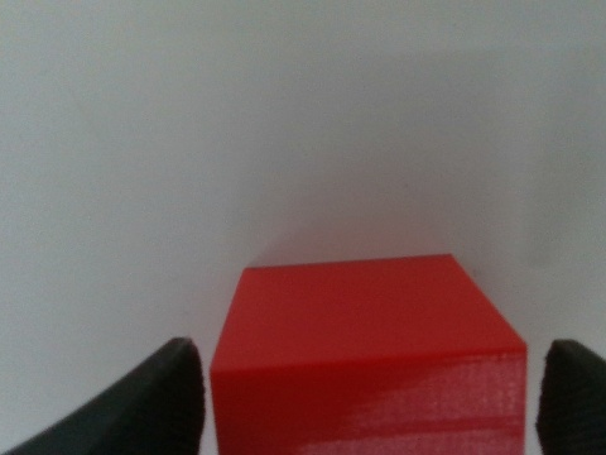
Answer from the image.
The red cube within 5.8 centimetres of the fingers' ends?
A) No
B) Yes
B
